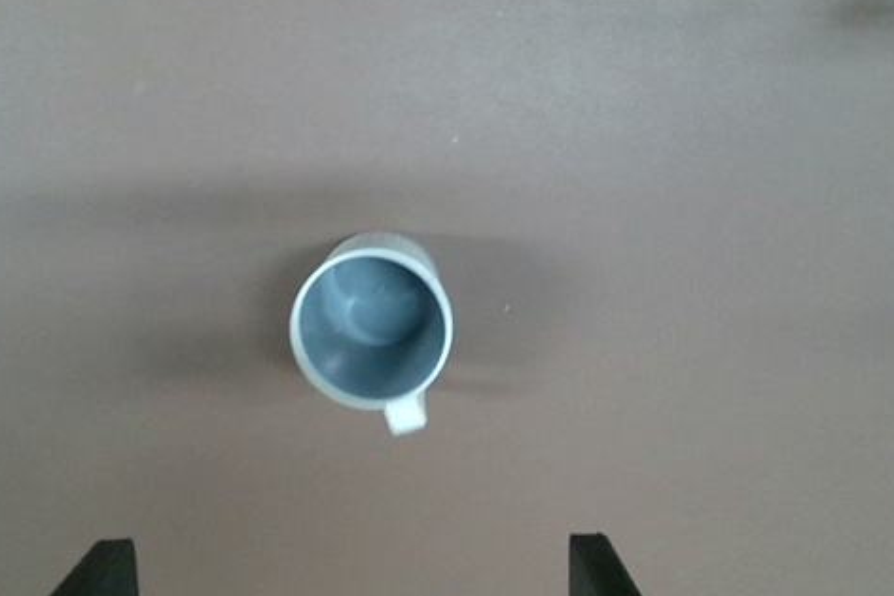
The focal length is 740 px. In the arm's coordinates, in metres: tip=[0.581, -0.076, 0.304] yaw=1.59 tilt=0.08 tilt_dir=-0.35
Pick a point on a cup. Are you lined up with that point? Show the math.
Cup: pixel (372, 320)
Going straight down, the gripper lands at: (396, 282)
Error right in the picture: about -0.015 m
Error up in the picture: about -0.025 m
Picture right, in the arm's axes = (cos(yaw), sin(yaw)) = (cos(1.59), sin(1.59)) = (-0.019, 1.000)
Picture up, in the arm's axes = (-sin(yaw), cos(yaw)) = (-1.000, -0.019)
Move = error right * picture right + error up * picture up = -0.015 * (-0.019, 1.000) + (-0.025) * (-1.000, -0.019) = (0.025, -0.015) m
Target = tip + move = (0.581, -0.076) + (0.025, -0.015) = (0.606, -0.091) m
Length of the move = sqrt(0.025^2 + (-0.015)^2) = 0.029 m
Lined up (within 0.02 m)? 0.029 >= 0.02, so no
